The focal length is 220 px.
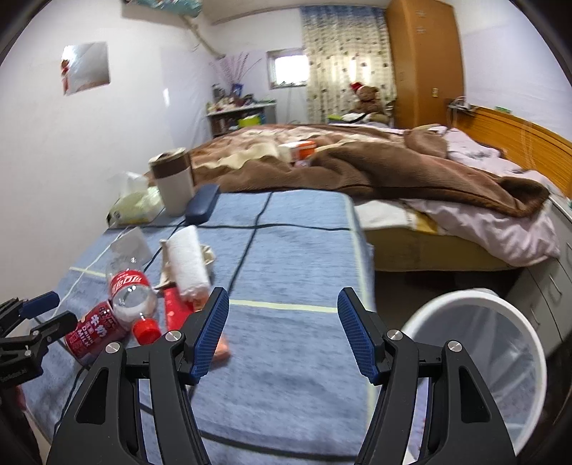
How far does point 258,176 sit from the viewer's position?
63.0 centimetres

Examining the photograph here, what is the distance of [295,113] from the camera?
2.35 metres

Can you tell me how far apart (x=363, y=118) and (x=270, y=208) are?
2144 millimetres

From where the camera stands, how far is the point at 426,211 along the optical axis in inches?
20.53

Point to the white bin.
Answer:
[483, 340]

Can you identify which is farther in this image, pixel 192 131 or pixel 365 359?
pixel 192 131

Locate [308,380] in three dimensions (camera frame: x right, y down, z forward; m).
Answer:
(0.025, 0.123, 0.162)

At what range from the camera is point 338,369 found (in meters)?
0.17

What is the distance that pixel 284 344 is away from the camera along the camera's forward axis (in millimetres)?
194

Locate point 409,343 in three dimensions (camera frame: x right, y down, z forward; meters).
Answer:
(0.050, 0.040, 0.067)

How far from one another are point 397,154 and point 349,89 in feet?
6.84

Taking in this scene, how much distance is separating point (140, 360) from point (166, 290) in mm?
205

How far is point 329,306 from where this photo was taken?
225mm

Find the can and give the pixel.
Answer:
(93, 333)

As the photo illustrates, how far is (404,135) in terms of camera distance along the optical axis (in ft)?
2.89

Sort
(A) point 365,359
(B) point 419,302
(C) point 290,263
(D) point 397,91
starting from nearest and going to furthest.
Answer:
(A) point 365,359 → (C) point 290,263 → (B) point 419,302 → (D) point 397,91

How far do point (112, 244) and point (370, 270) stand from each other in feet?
1.26

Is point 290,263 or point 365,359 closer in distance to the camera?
point 365,359

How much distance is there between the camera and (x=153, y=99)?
1348mm
